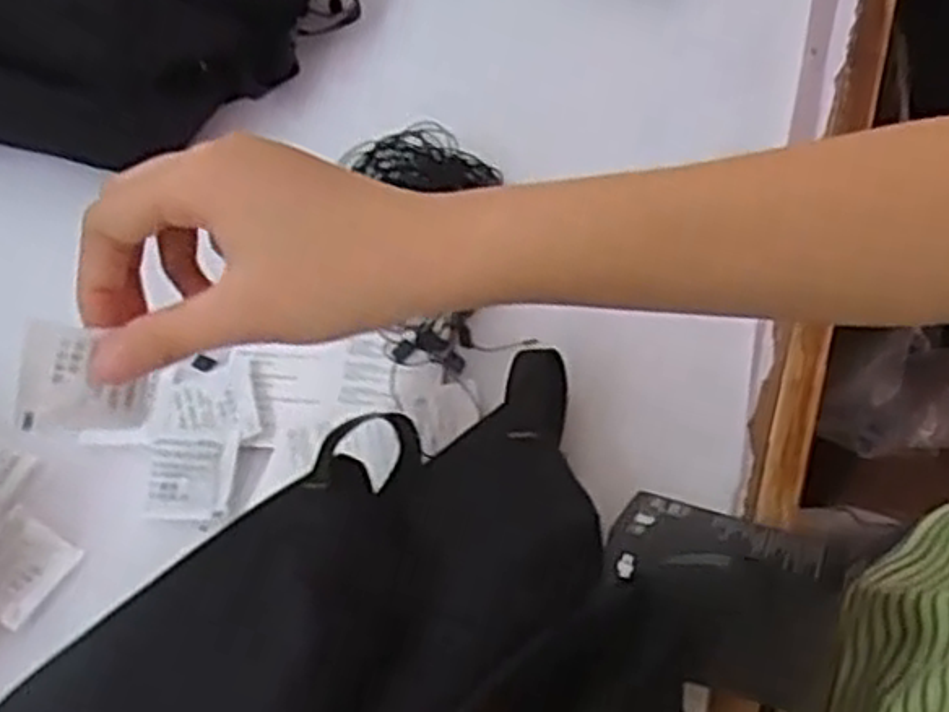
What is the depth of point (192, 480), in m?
0.462
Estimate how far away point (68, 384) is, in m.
0.355
